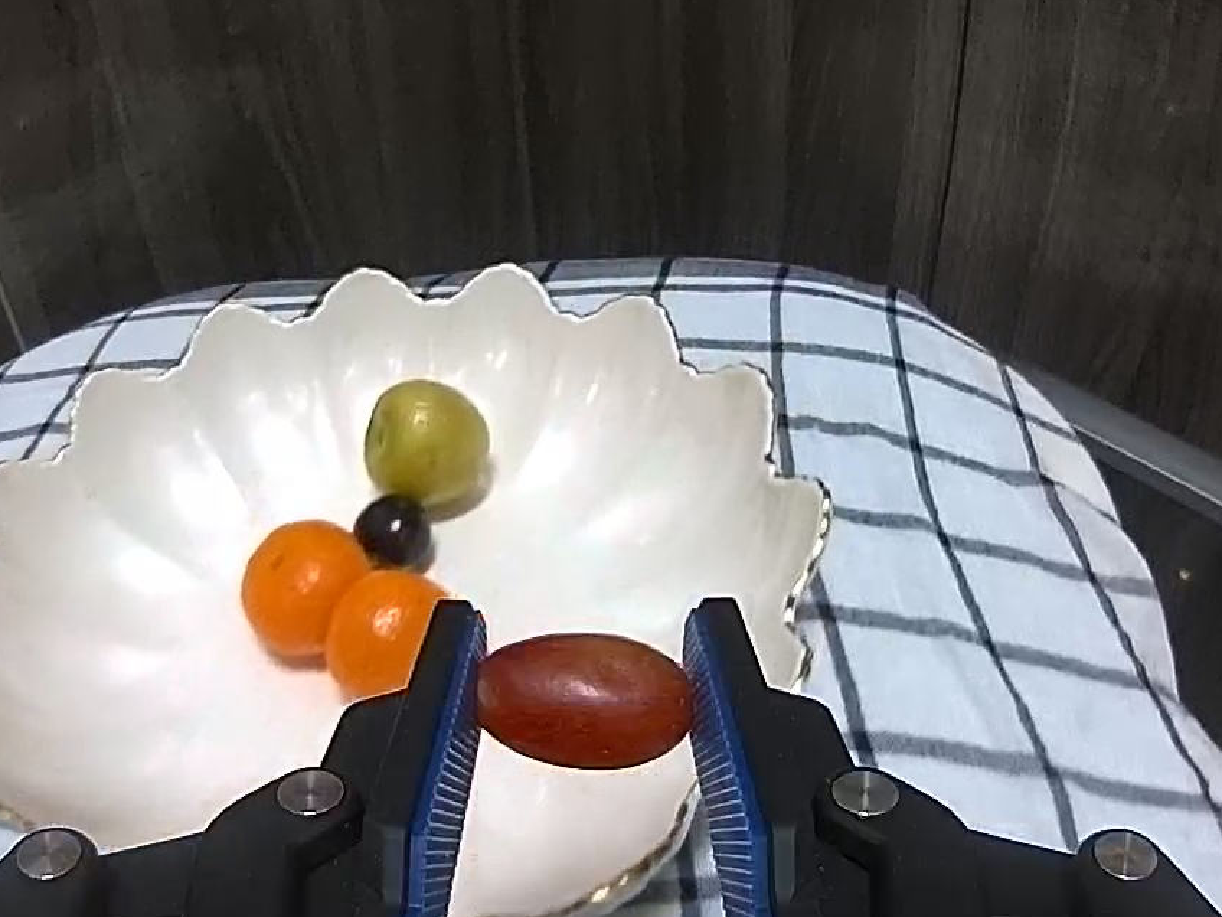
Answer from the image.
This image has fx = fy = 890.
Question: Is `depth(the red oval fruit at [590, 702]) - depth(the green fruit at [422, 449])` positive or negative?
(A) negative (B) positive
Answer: (A) negative

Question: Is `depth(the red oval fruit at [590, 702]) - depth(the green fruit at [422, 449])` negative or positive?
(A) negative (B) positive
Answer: (A) negative

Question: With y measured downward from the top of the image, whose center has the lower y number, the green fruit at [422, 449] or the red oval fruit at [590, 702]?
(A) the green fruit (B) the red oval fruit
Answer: (A) the green fruit

